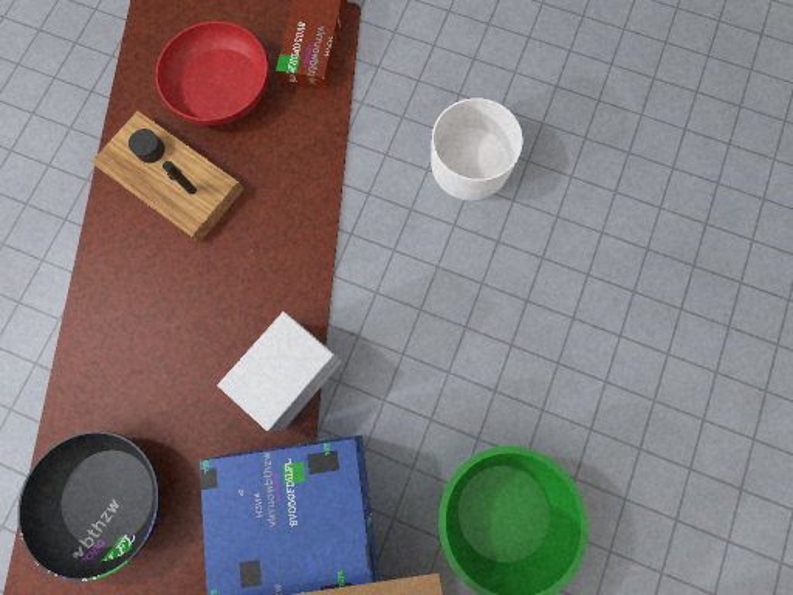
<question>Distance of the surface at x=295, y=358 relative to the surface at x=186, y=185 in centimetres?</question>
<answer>16.3</answer>
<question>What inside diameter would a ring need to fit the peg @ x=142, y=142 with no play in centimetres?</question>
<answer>2.3</answer>
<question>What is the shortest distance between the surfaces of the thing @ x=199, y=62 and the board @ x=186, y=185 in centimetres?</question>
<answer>1.6</answer>
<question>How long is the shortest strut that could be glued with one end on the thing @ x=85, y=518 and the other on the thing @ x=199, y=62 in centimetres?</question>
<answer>24.4</answer>
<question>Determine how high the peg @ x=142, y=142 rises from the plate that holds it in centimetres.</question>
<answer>1.3</answer>
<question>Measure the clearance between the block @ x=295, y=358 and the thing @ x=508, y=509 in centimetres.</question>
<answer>11.0</answer>
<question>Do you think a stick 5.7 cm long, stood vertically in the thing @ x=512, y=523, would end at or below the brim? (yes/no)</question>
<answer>no</answer>
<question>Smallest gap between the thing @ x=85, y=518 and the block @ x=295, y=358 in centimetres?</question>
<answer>7.1</answer>
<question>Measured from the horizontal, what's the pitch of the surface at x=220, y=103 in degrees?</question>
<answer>0</answer>
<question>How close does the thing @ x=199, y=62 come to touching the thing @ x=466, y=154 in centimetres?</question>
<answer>14.4</answer>
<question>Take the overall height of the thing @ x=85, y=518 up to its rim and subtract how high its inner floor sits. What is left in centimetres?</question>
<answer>2.3</answer>
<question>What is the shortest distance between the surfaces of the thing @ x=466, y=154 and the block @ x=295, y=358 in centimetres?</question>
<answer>15.7</answer>
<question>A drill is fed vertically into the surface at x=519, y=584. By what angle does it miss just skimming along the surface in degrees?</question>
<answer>17</answer>
